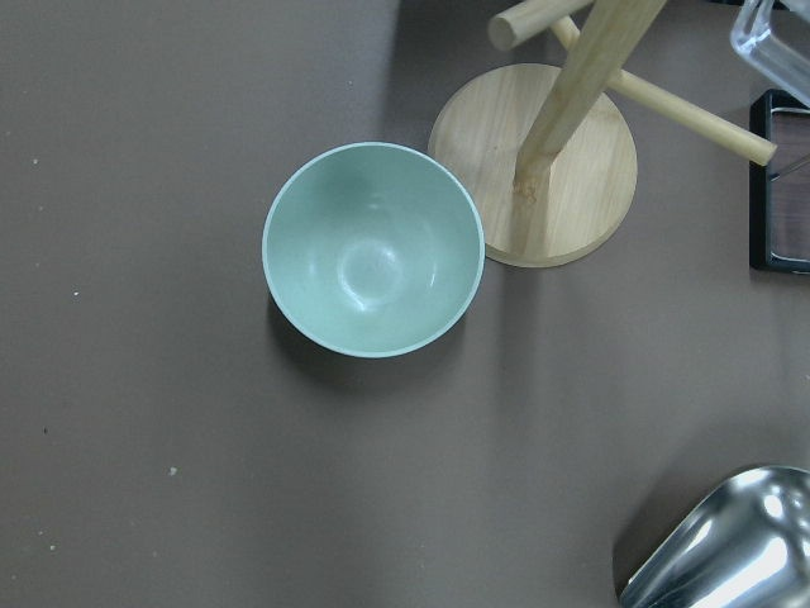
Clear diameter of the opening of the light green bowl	125 mm
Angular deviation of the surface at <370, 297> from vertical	88 degrees
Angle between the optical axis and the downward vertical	9 degrees
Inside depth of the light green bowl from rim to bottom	46 mm
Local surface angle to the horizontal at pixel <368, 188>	53 degrees
